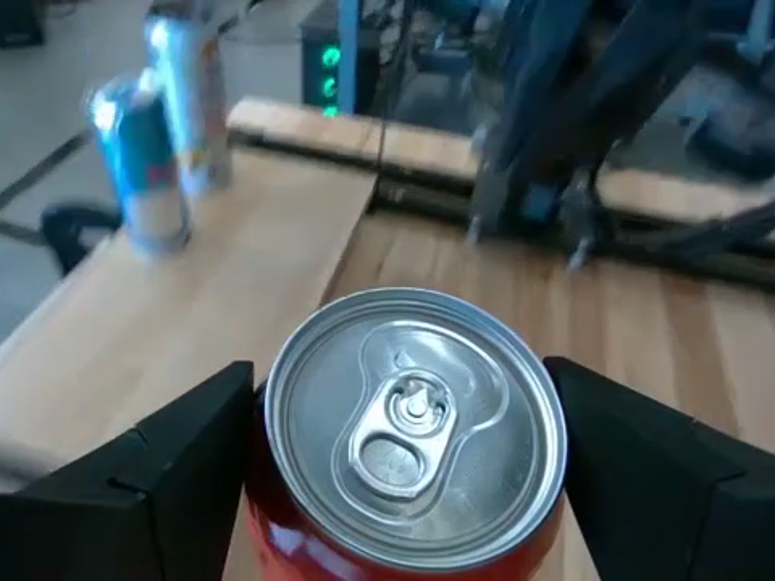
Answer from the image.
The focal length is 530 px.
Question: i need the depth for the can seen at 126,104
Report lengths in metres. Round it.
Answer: 0.35 metres

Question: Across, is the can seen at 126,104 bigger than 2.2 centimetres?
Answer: yep

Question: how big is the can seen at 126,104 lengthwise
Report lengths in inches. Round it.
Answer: 5 inches

